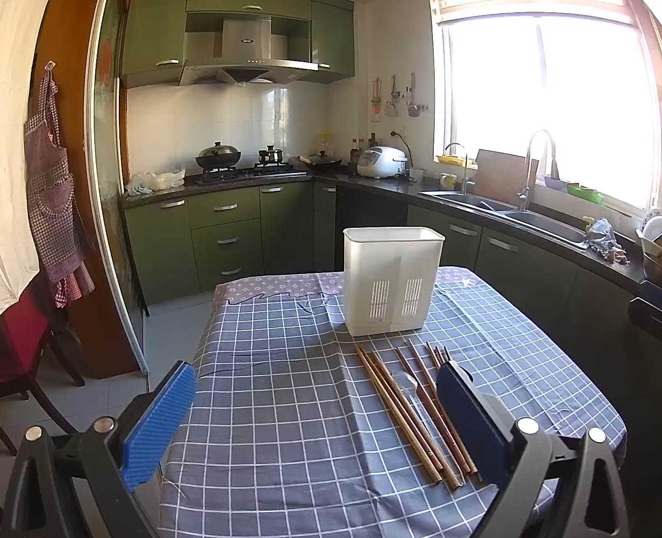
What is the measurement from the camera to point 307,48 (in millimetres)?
1752

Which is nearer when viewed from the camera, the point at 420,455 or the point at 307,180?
the point at 420,455

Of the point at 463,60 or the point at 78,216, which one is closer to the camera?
the point at 78,216

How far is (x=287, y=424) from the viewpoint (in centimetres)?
29.1

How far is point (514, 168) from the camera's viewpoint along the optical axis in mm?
1253

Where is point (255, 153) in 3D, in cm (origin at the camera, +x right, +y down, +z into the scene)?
(-60.1, -94.9, 218.4)

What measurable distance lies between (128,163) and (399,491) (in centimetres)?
234.9

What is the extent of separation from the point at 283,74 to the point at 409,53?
36.96 inches

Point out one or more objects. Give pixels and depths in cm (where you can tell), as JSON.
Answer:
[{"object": "clear plastic spoon", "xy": [407, 385]}, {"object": "white slotted utensil holder", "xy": [391, 281], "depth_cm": 41.5}, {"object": "red chair", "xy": [11, 348]}, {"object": "blue checked cloth", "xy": [280, 400], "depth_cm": 32.6}]

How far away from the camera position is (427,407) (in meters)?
0.314

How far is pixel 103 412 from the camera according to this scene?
916 mm

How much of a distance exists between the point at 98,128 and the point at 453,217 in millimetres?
1645

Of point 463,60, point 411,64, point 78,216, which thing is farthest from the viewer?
point 411,64

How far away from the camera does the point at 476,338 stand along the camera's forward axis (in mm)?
437

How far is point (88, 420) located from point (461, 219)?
1.873 m

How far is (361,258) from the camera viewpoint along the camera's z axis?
0.389 metres

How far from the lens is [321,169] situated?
6.928ft

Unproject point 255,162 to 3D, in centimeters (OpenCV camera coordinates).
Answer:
(-60.2, -87.6, 220.4)
